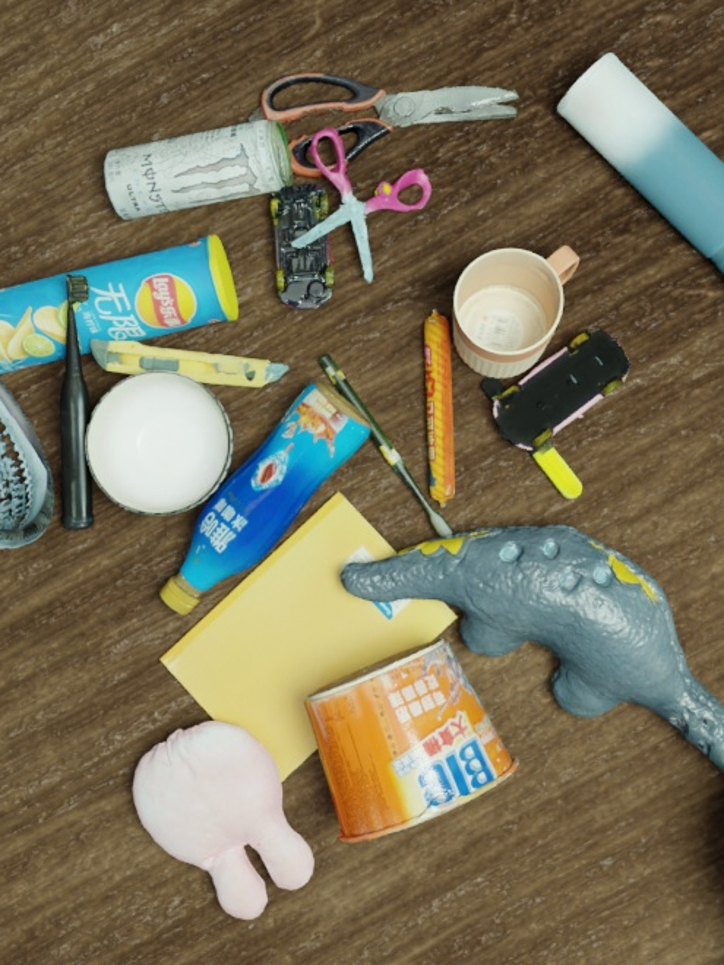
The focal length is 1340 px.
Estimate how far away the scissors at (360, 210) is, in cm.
110.4
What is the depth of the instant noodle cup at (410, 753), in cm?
103.3
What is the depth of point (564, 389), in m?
1.077
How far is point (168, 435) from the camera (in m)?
1.063
